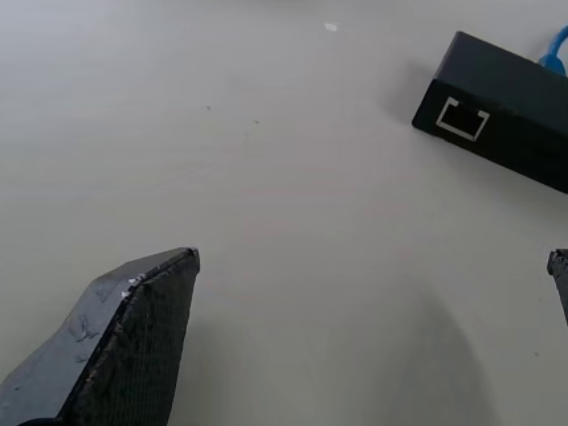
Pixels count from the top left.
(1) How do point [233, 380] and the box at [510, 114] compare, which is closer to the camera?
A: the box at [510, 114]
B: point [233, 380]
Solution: B: point [233, 380]
